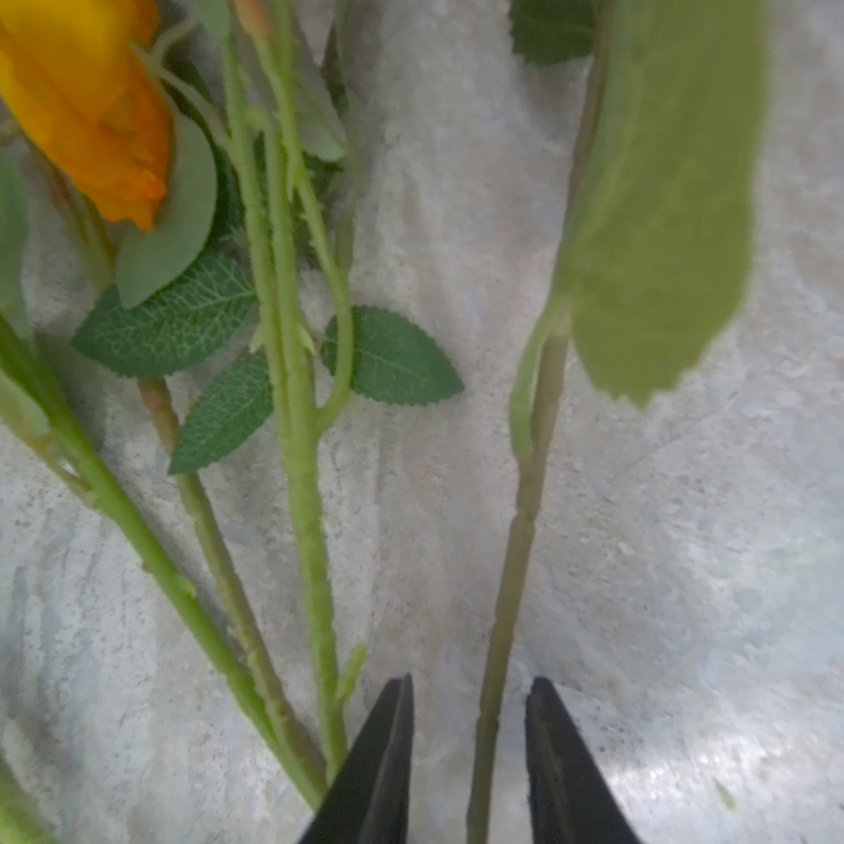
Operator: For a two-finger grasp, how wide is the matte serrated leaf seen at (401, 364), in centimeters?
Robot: 2.0 cm
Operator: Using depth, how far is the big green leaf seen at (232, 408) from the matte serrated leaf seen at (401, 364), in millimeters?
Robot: 40 mm
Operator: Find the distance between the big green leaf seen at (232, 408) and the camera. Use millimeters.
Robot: 106 mm
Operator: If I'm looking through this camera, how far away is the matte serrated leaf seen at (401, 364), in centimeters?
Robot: 10.1 cm
